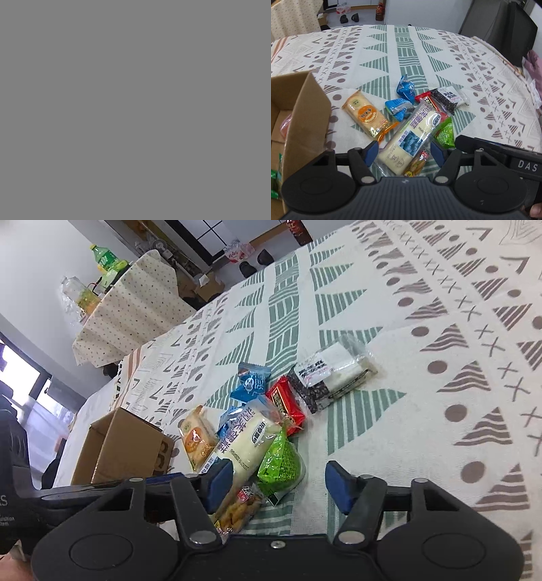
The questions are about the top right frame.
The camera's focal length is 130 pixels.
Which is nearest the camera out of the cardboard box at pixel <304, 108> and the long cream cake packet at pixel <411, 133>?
the cardboard box
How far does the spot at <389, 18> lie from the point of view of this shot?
about 113 cm
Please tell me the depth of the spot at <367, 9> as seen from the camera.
about 169 cm
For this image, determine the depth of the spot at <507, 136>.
about 23 cm
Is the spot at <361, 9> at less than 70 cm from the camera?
no
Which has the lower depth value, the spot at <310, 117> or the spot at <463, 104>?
the spot at <310, 117>
